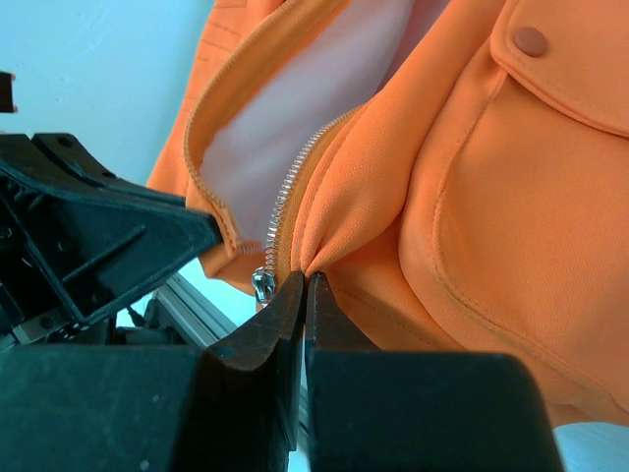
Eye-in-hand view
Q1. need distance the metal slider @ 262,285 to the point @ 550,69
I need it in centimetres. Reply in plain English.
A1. Looks like 15.4 cm.

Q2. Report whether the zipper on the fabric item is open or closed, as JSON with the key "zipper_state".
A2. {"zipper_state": "open"}

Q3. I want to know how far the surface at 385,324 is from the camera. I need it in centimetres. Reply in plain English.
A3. Looks like 15.3 cm.

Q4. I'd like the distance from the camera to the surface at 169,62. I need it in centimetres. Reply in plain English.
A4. Looks like 64.4 cm.

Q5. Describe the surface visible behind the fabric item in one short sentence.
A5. It is a smooth, pale blue surface.

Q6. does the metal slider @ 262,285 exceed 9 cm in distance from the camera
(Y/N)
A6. Y

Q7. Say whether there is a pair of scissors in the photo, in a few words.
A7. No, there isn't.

